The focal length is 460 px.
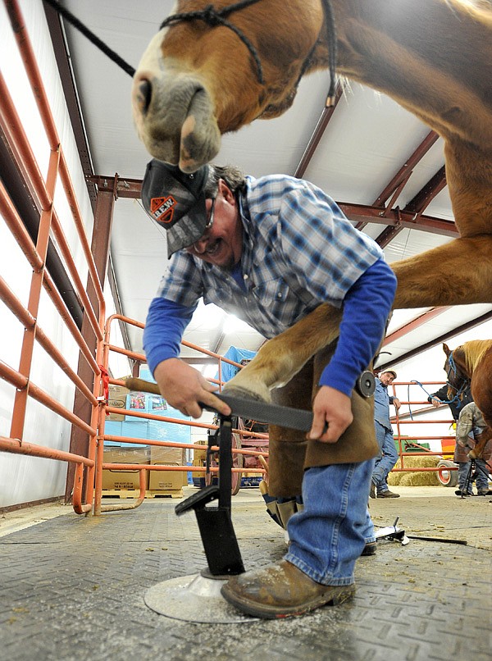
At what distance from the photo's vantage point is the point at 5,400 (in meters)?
2.98

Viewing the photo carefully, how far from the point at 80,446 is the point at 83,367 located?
0.83 metres

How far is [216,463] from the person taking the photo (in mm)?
5441

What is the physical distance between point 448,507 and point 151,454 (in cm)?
298

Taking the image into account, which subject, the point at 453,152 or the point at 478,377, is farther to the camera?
the point at 478,377

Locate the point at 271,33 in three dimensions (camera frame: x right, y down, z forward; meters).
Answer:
(0.07, -0.79, 1.23)

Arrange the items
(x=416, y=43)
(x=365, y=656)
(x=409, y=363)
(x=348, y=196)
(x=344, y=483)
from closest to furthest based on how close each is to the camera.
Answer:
(x=365, y=656) < (x=344, y=483) < (x=416, y=43) < (x=348, y=196) < (x=409, y=363)

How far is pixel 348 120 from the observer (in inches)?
201

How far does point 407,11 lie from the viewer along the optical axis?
4.66 ft

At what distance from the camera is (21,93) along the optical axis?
10.3ft

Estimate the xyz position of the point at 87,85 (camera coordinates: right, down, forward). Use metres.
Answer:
(-1.56, -2.40, 4.55)

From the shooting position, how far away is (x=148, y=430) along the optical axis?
531cm

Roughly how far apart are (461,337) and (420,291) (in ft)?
40.3

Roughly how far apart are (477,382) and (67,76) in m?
4.38

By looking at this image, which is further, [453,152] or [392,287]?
[453,152]

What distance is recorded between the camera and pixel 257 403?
100 cm

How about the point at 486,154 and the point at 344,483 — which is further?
the point at 486,154

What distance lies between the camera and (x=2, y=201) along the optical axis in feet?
4.79

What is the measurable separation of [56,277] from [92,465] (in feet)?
7.37

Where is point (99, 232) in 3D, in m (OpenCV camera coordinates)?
(-1.75, -1.17, 5.56)

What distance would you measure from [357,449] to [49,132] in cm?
189

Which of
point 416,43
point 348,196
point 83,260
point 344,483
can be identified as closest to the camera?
point 344,483

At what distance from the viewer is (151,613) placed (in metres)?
0.92
